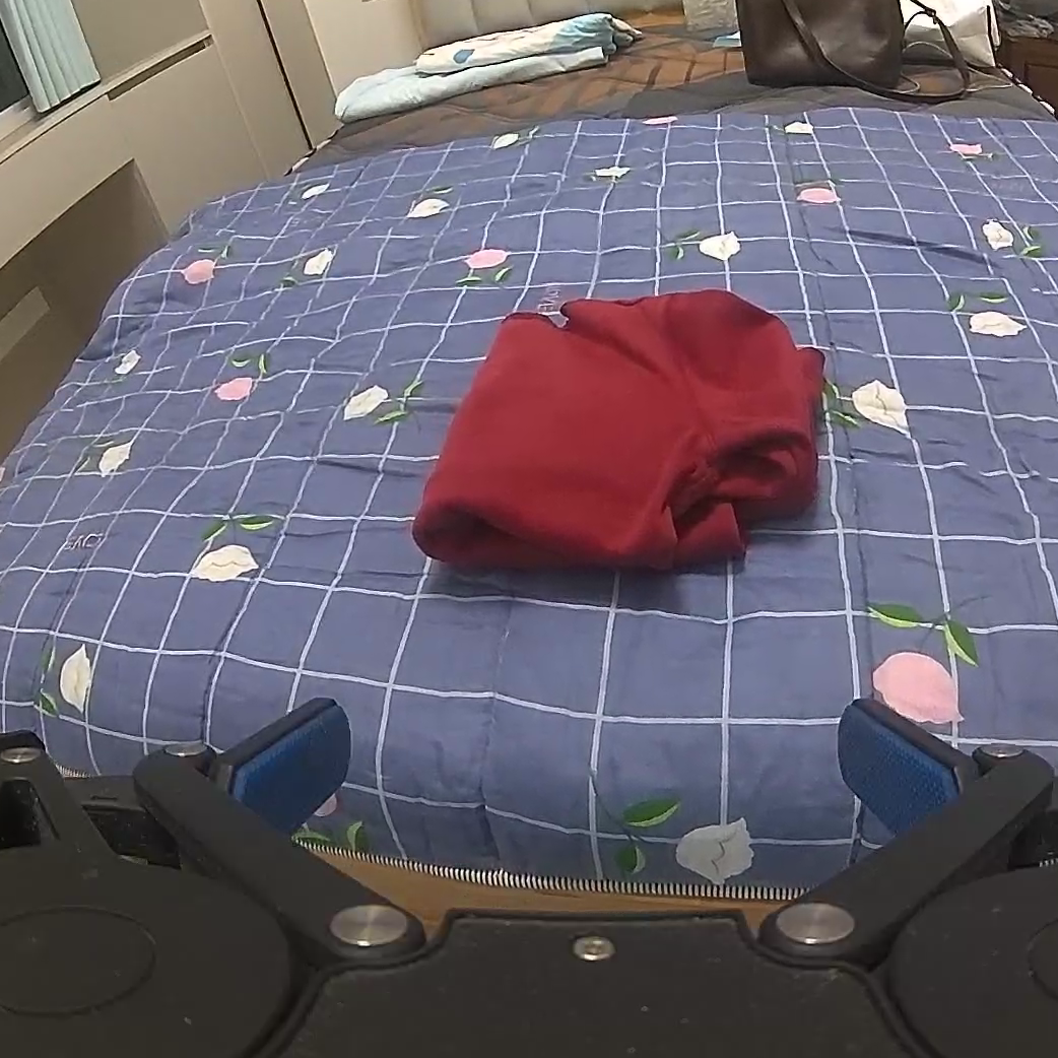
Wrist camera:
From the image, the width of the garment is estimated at 10.0 in.
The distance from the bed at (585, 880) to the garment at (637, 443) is 10.8 in.
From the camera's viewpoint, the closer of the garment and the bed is the bed.
